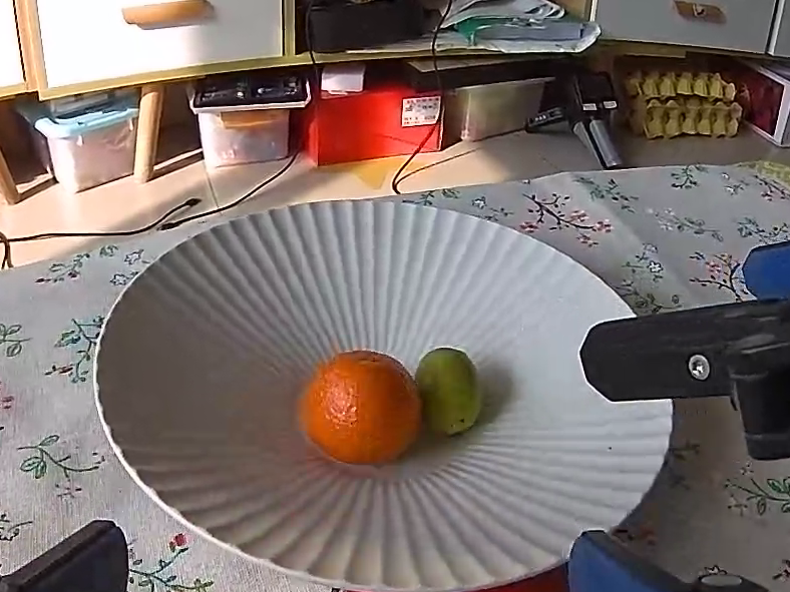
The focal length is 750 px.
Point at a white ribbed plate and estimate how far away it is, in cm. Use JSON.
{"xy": [212, 344], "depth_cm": 28.6}
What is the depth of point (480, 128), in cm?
125.7
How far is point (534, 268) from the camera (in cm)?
31.7
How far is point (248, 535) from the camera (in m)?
0.202
